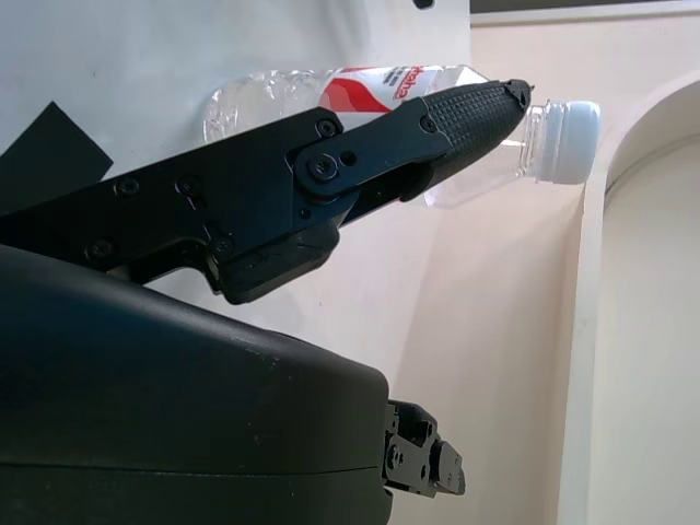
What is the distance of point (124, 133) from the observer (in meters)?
0.17

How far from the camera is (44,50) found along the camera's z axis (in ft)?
0.45

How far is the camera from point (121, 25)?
160mm

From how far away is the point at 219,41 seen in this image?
0.21m

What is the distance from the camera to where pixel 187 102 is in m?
0.20

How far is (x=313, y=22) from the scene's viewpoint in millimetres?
282

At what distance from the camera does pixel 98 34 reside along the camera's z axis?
0.15 m

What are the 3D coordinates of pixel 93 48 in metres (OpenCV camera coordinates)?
(-0.095, -0.077, 0.152)

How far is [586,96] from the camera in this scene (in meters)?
0.83

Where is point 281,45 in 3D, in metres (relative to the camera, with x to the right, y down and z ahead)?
(-0.046, -0.129, 0.253)

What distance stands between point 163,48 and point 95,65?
34mm

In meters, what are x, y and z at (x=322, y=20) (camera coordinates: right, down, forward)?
(-0.025, -0.166, 0.291)

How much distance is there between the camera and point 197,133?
20.3 cm
